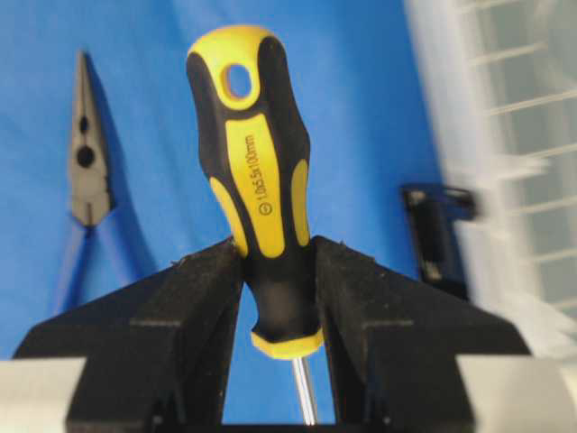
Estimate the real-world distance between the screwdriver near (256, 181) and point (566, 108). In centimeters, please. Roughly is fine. I get 19 cm.
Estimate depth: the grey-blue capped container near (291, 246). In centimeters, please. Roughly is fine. I can't find the grey-blue capped container in this picture.
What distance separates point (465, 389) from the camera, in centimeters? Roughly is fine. It's about 8 cm away.
